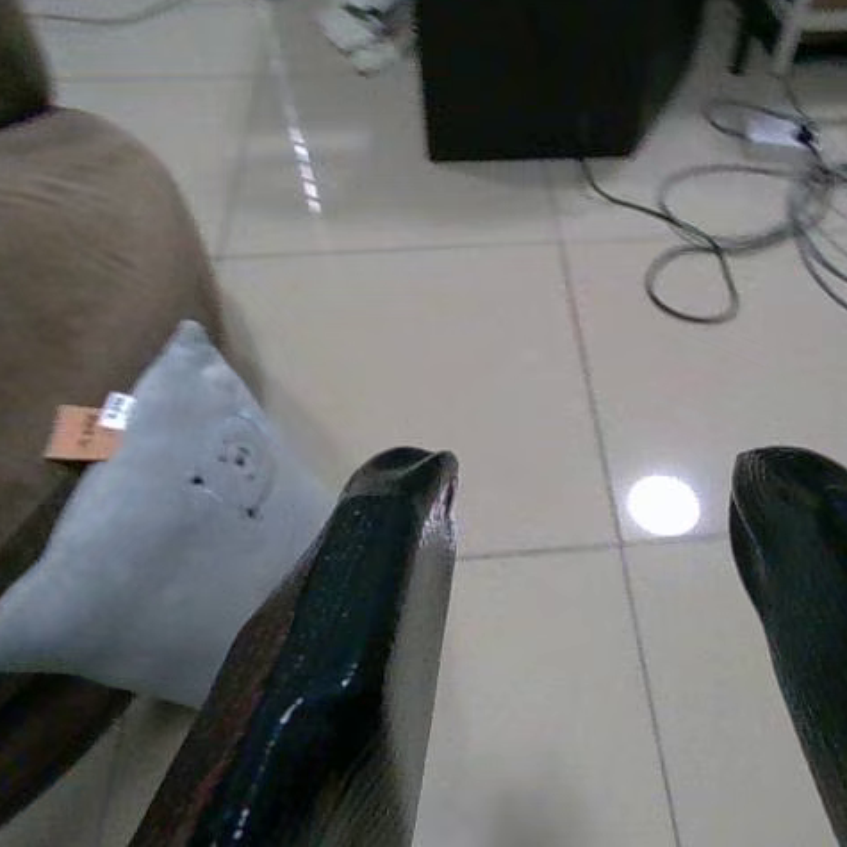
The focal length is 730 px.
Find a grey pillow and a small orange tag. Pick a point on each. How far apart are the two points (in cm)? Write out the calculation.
Grey pillow: at (172, 535), depth ~ 52.7 cm
Small orange tag: at (84, 430), depth ~ 54.4 cm
Difference in the image plane ~ 10.6 cm
Depth difference = 54.4 - 52.7 = 1.7 cm
Straight-line distance = sqrt(difference in the image plane**2 + depth difference**2) = sqrt(10.6**2 + 1.7**2) = 10.7 cm
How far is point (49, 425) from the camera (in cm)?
54.1
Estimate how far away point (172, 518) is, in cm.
52.9
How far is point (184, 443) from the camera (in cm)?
55.2
